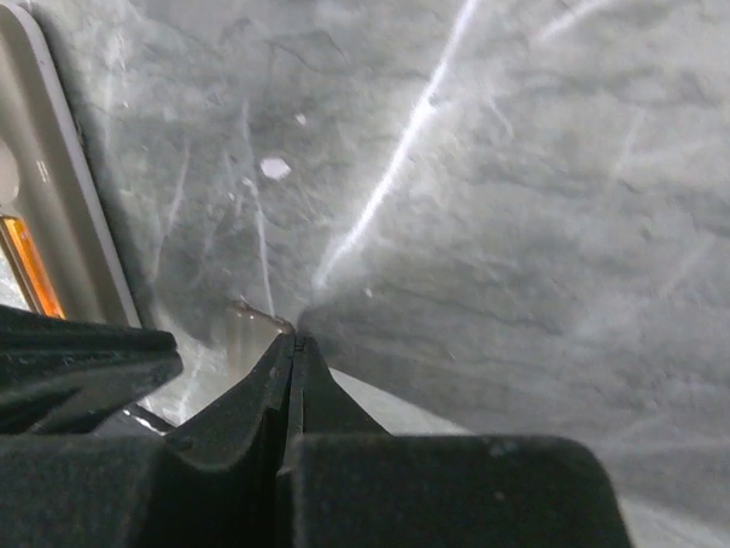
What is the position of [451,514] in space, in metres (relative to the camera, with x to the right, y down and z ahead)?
(0.005, 0.014, 0.031)

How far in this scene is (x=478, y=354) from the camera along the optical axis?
0.12 m

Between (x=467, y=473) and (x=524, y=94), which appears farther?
(x=524, y=94)

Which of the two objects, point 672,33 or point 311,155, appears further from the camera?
point 311,155

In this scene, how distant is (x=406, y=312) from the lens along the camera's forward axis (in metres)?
0.13

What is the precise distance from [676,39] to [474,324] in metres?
0.06

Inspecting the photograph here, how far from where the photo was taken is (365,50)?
0.10 metres

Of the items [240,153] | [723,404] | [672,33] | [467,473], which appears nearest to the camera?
[467,473]

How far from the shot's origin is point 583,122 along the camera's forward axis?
0.296 ft

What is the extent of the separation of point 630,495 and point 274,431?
0.09 metres

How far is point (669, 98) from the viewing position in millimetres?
83

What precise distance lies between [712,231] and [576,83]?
3.2 cm

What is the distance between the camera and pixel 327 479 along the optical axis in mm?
31

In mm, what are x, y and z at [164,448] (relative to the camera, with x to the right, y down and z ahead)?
(-15, 13, 38)

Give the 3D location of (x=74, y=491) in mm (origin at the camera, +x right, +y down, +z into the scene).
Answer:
(-18, 13, 30)

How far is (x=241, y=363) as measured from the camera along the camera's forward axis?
0.17 m

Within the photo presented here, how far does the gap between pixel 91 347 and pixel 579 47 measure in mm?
136

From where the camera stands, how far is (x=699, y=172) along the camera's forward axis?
0.09 meters

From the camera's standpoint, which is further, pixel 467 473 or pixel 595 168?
pixel 595 168

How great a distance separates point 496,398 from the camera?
128mm

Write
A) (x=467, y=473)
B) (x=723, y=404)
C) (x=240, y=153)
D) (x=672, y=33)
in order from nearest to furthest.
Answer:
(x=467, y=473) < (x=672, y=33) < (x=723, y=404) < (x=240, y=153)

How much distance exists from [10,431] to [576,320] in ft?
0.46

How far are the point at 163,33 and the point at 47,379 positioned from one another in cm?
9.0
